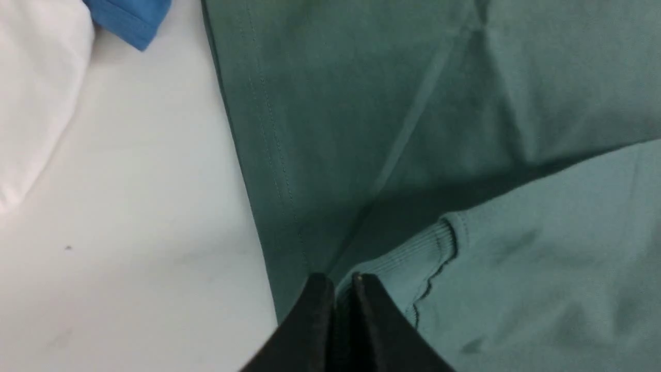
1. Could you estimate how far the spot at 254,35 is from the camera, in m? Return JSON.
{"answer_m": 0.244}
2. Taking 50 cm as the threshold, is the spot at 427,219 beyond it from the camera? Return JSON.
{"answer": false}
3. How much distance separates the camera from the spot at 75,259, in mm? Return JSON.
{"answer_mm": 249}
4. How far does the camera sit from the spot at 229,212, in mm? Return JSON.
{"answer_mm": 242}
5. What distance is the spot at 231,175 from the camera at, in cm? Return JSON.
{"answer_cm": 24.3}
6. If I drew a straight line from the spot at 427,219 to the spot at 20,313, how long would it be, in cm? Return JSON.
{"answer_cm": 22.1}
